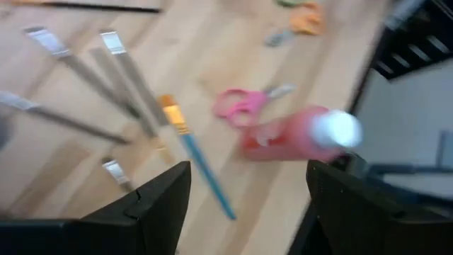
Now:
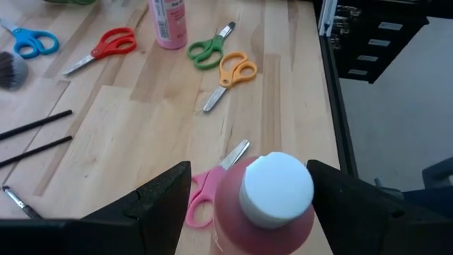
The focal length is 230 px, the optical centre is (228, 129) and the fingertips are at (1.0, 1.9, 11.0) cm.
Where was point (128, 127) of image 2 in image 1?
[209, 26]
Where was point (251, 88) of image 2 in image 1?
[309, 44]
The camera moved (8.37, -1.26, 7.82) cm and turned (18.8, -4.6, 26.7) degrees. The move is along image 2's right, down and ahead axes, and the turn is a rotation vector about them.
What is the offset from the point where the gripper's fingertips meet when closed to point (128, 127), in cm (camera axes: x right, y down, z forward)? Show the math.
Same point in image 1: (209, 26)
Lens distortion: small
Corrected for the turn = (209, 26) rotated by (-18.8, 4.6, -26.7) degrees = (204, 119)
Shift in x = 204 - 128 = 76 px
Pixels from centre = 204 - 228 = -24 px
Depth = (focal length * move right - pixels from centre * move ahead) / shift = (230 * 8.37 - (-24) * 7.82) / 76 = (1925.1 - (-187.68)) / 76 = 2112.78 / 76 = 27.8 cm
Right of the camera = (x - centre x) * depth / focal length = (128 - 228) * 27.8 / 230 = -12.1 cm
Down from the camera = (y - centre y) * depth / focal length = (127 - 129) * 27.8 / 230 = -0.2 cm
Offset = (right, down, depth) - fingertips = (-12.1, -0.2, 27.8) - (1.0, 1.9, 11.0) = (-13.1, -2.1, 16.8) cm
Between the fingers? no
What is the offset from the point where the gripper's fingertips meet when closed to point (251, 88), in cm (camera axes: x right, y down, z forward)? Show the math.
Same point in image 1: (309, 44)
Lens distortion: small
Corrected for the turn = (309, 44) rotated by (-18.8, 4.6, -26.7) degrees = (294, 90)
Shift in x = 294 - 251 = 43 px
Pixels from centre = 294 - 228 = 66 px
Depth = (focal length * move right - pixels from centre * move ahead) / shift = (230 * 8.37 - 66 * 7.82) / 43 = (1925.1 - 516.12) / 43 = 1408.98 / 43 = 32.8 cm
Right of the camera = (x - centre x) * depth / focal length = (251 - 228) * 32.8 / 230 = 3.3 cm
Down from the camera = (y - centre y) * depth / focal length = (88 - 129) * 32.8 / 230 = -5.8 cm
Offset = (right, down, depth) - fingertips = (3.3, -5.8, 32.8) - (1.0, 1.9, 11.0) = (2.3, -7.7, 21.8) cm
Between the fingers? no
